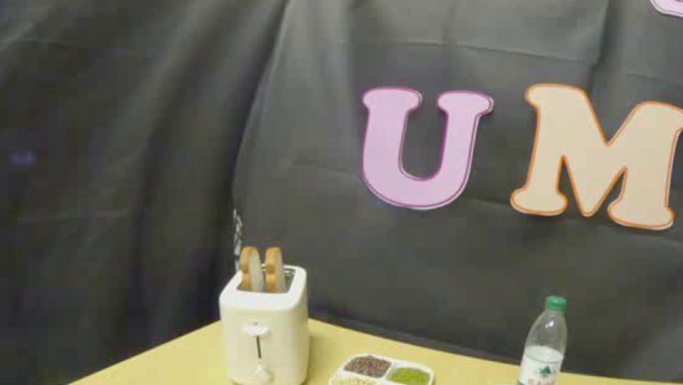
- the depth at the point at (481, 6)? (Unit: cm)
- Roughly 86.1 cm
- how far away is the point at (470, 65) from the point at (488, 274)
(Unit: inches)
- Roughly 21.0 in
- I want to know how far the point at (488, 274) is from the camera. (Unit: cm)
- Roughly 79.2 cm
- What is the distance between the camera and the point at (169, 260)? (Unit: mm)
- Roughly 1038 mm
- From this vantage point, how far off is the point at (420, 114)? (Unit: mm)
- Roughly 899 mm
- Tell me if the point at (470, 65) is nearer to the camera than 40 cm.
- No
